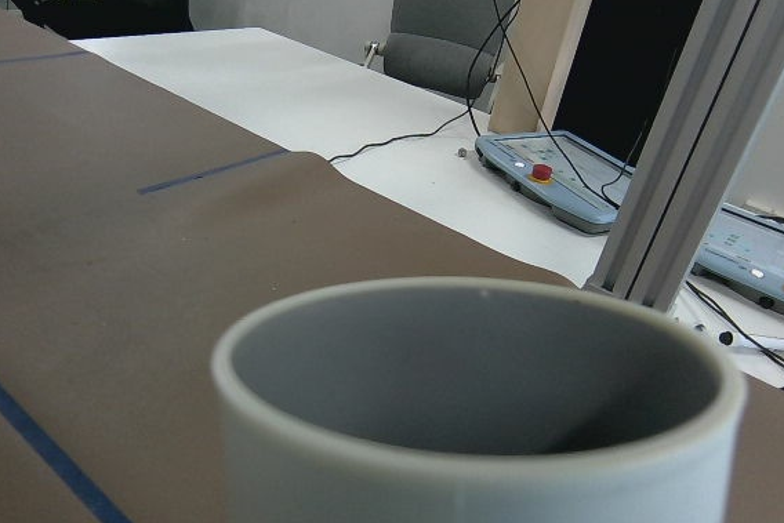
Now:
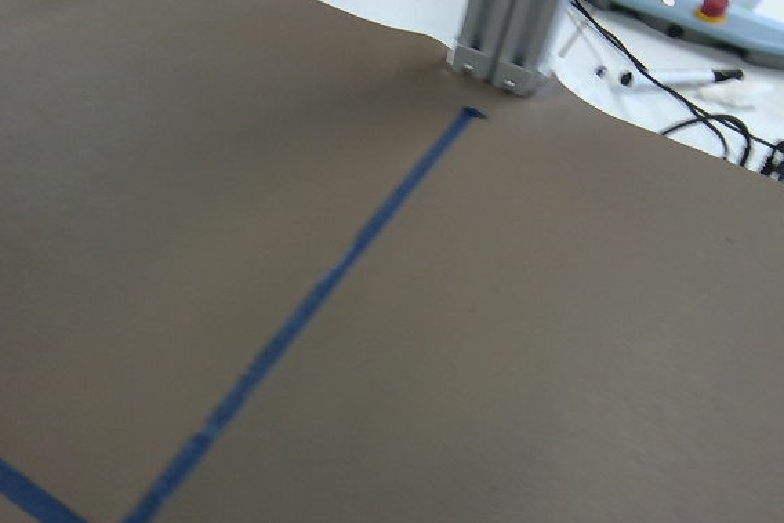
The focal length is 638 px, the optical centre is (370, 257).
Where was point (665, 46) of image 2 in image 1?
[758, 313]
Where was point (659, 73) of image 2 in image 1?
[758, 338]
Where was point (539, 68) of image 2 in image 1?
[668, 313]
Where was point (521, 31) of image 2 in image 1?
[651, 280]
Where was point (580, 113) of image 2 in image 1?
hidden
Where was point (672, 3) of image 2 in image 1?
[762, 276]
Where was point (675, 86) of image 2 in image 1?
[776, 351]
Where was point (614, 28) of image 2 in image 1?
[707, 291]
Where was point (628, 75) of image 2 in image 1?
[728, 335]
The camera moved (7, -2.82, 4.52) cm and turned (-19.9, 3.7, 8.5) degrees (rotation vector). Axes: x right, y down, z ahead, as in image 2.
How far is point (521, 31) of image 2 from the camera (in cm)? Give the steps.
In image 1: (651, 280)
Lens distortion: small
Without the rotation = (651, 280) rotated by (19.9, -3.7, -8.5) degrees = (602, 13)
Disparity in x = 602 - 521 = 81 px
Pixels from centre = 602 - 370 = 232 px
Depth = (focal length * move right - pixels from centre * move ahead) / disparity = (638 * 7 - 232 * 4.52) / 81 = (4466 - 1048.64) / 81 = 3417.36 / 81 = 42.2 cm
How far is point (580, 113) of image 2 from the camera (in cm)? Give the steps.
In image 1: hidden, so can't triangulate
Depth ≈ 45.9 cm
